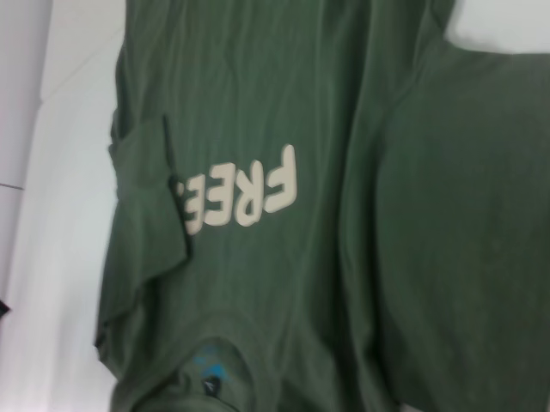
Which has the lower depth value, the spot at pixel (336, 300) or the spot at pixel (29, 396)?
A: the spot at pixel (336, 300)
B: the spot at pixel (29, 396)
A

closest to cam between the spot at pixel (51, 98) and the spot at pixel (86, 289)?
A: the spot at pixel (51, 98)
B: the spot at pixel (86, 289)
B

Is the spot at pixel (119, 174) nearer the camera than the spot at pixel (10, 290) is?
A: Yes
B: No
A

